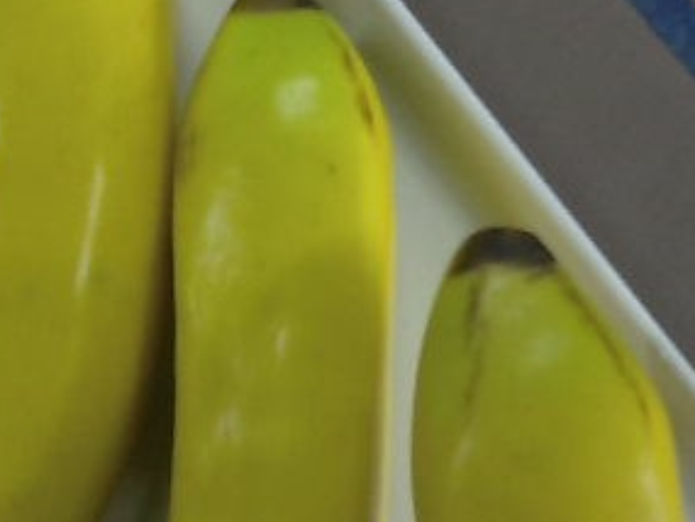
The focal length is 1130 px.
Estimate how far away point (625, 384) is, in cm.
13.3
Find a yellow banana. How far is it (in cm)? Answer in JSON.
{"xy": [281, 147], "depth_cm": 15.7}
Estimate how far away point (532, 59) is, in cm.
21.8
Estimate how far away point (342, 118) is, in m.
0.163
